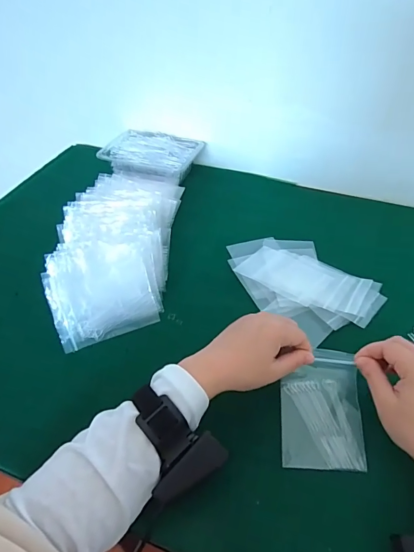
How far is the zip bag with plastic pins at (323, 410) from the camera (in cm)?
38.9
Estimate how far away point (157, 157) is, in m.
0.71
